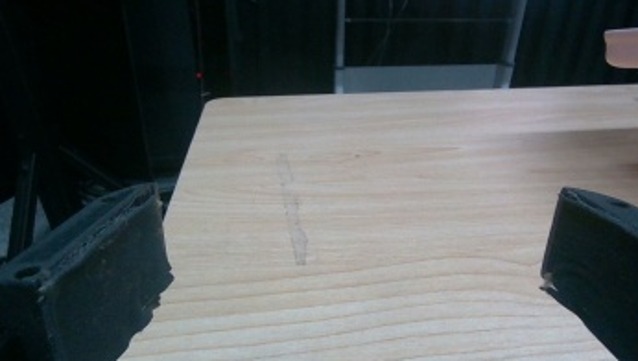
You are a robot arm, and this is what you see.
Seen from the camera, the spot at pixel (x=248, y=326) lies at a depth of 0.182 m.
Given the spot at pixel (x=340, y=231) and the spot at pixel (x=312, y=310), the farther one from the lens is the spot at pixel (x=340, y=231).
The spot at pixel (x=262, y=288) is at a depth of 0.206 m.
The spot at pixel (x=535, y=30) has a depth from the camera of 1.396 m.
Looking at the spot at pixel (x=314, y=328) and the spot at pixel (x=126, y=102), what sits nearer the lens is the spot at pixel (x=314, y=328).
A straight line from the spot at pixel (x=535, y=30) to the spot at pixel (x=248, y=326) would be 1.563 m long.
